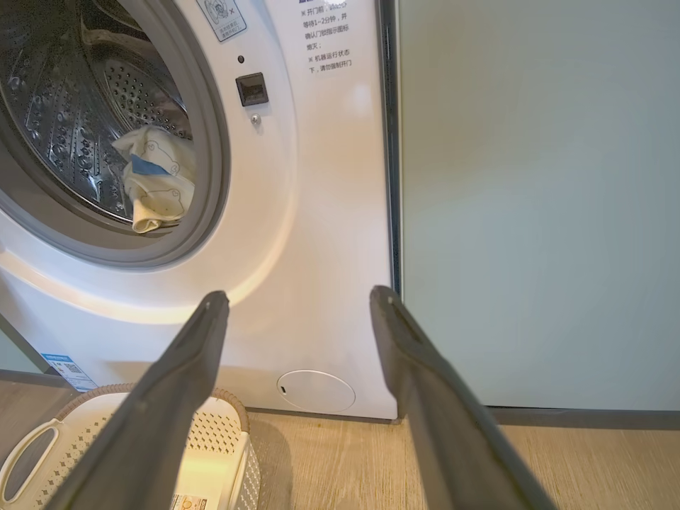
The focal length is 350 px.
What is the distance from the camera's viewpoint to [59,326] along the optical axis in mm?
455

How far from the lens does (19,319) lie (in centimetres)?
45.8

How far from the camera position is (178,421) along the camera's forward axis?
0.068 m

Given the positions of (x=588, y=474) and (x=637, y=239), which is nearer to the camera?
(x=637, y=239)

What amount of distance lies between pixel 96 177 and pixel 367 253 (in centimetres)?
53.7

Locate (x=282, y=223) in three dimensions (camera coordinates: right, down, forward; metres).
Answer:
(-0.053, -0.029, 0.321)

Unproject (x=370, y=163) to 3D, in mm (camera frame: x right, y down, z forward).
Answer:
(23, -69, 268)

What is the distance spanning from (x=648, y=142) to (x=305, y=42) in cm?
23.5

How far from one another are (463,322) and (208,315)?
317 mm

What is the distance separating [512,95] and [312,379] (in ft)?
1.236

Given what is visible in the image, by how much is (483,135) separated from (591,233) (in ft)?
0.401

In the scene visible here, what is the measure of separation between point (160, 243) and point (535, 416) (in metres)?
0.542

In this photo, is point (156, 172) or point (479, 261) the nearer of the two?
point (479, 261)

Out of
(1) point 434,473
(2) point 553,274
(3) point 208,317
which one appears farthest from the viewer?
(2) point 553,274

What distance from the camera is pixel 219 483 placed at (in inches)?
18.17

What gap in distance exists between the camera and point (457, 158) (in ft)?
0.853

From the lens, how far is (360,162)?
0.269m

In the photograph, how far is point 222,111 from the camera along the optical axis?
27.7cm

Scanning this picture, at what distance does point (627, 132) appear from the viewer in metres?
0.240

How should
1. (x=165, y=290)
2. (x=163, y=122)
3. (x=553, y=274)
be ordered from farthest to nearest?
(x=163, y=122), (x=165, y=290), (x=553, y=274)

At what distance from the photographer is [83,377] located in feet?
1.769

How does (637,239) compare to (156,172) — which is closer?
(637,239)

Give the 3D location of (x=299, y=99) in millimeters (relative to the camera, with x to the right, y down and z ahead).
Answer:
(-28, -110, 244)
